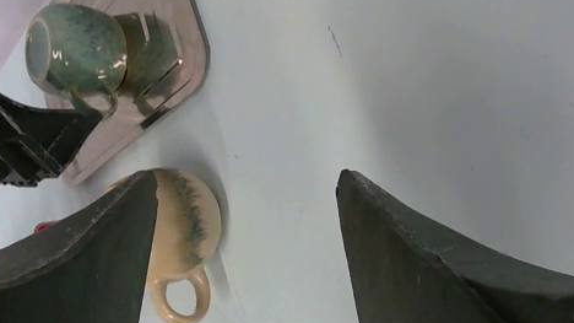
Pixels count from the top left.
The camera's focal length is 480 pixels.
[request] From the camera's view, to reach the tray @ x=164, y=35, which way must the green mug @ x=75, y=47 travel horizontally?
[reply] Right
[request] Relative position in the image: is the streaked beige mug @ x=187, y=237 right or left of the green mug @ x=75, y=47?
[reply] Right
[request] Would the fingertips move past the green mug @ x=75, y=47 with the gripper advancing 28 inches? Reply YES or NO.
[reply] YES
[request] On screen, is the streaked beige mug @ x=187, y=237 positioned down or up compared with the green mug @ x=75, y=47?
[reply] Down
